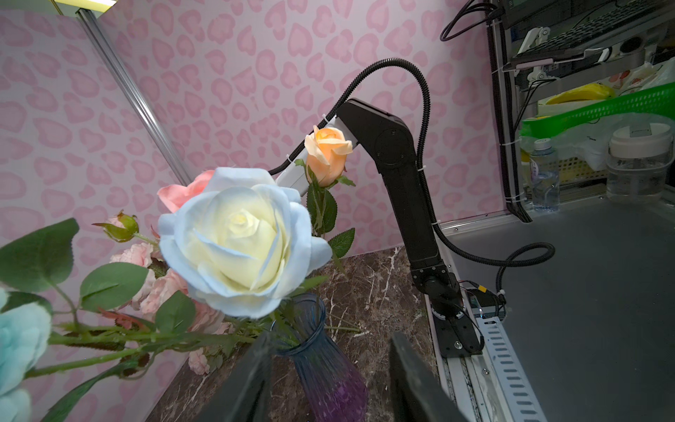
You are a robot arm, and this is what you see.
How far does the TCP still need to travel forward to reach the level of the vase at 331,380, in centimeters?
16 cm
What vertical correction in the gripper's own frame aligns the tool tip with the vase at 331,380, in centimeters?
down: 30 cm
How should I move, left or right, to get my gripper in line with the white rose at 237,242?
left
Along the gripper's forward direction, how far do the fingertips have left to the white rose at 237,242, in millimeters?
33 mm
